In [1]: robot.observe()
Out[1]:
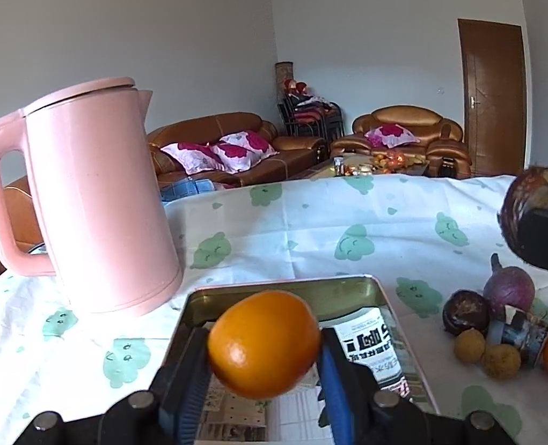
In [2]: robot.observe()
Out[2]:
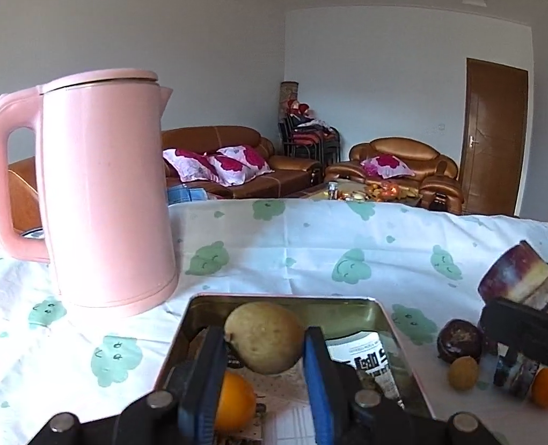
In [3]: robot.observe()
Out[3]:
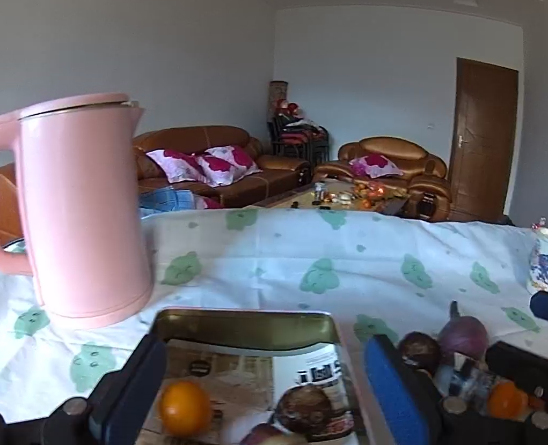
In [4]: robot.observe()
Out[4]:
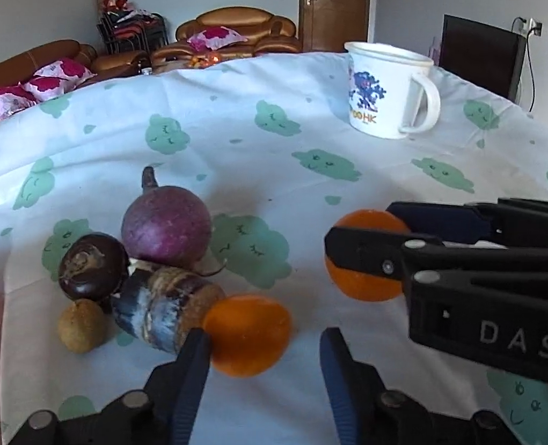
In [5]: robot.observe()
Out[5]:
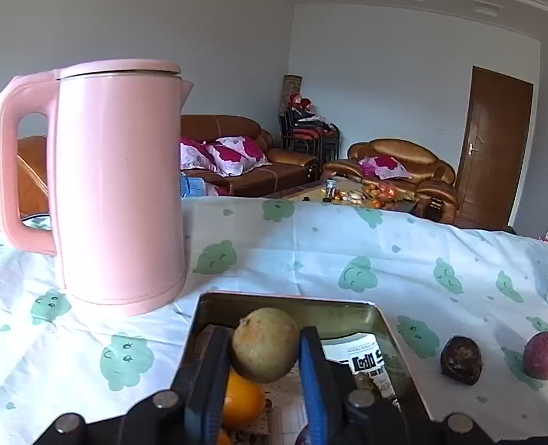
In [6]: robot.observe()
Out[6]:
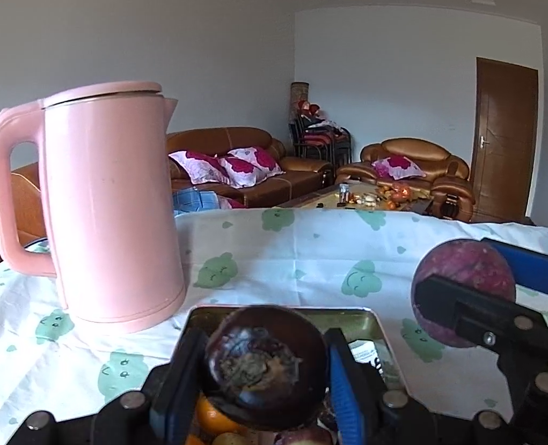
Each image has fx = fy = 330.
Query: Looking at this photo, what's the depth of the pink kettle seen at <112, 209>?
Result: ~25.8 centimeters.
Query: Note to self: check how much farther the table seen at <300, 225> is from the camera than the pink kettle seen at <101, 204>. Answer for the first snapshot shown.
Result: ~15.1 centimeters.
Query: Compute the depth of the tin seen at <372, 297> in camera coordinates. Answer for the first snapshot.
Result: ~24.5 centimeters.
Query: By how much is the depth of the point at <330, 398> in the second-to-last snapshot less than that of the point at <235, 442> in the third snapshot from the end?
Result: 3.4 centimeters.
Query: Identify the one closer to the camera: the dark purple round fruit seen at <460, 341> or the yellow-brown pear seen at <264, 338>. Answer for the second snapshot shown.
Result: The yellow-brown pear.
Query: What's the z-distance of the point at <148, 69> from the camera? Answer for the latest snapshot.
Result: ~254.2 centimeters.
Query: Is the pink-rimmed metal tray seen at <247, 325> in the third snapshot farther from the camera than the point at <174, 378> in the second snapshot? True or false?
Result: True.
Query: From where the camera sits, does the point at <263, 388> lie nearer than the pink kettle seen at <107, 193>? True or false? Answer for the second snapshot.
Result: True.
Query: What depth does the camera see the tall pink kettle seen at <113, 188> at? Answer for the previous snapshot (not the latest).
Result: ~24.9 centimeters.
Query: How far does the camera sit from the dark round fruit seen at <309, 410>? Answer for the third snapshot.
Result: ~18.7 centimeters.
